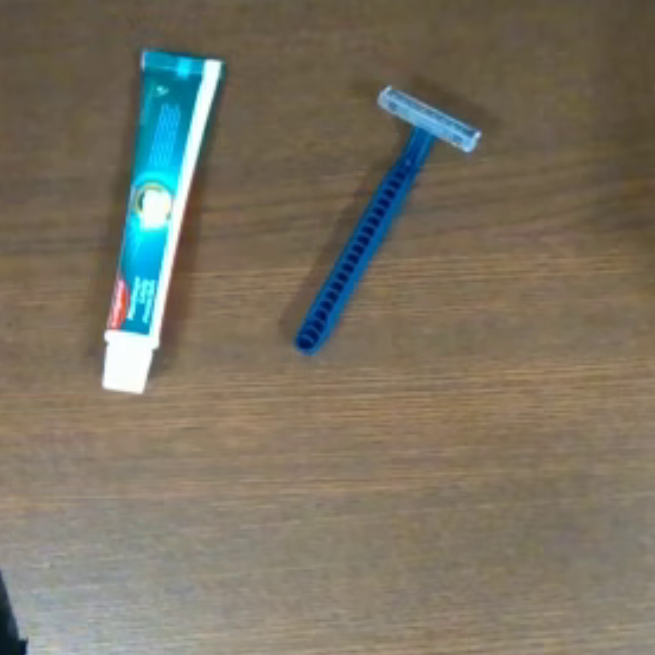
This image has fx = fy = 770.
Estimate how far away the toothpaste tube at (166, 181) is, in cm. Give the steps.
Real span ≈ 14.6 cm
Endpoints: (137, 393), (184, 55)
Apparent span = √((184 − 137)² + (393 − 55)²) = 341 px
Distance from the camera = focal length × real span ÷ apparent span = 770 × 14.6 ÷ 341 = 33.0 cm
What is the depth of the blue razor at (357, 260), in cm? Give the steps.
Real span ≈ 11.3 cm
Endpoints: (310, 355), (433, 108)
Apparent span = √((433 − 310)² + (355 − 108)²) = 276 px
Distance from the camera = focal length × real span ÷ apparent span = 770 × 11.3 ÷ 276 = 31.5 cm
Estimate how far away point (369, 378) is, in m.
0.320
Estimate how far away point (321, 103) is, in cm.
33.3
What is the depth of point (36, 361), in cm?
32.7
